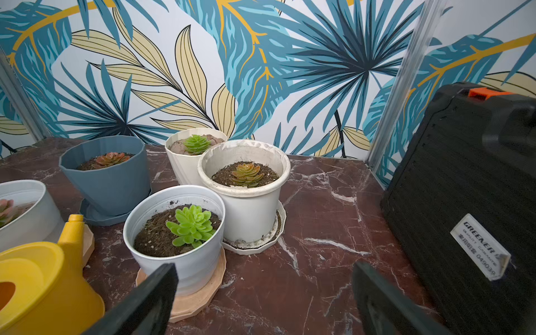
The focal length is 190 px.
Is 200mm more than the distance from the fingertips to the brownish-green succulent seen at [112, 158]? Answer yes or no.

no

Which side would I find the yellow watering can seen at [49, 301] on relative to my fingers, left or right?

left

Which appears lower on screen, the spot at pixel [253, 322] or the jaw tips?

the spot at pixel [253, 322]

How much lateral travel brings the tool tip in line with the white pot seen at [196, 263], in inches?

left: 3.3in

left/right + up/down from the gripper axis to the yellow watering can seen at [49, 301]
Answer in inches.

left: 8.0in, down: 3.9in

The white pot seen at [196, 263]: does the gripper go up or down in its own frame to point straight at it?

down

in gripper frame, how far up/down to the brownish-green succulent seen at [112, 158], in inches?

down: 2.8in

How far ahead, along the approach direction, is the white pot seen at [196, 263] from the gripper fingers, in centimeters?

roughly 9.5cm

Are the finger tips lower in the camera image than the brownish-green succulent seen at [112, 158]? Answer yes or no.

yes

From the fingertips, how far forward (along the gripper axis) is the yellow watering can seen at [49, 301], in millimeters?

roughly 40mm

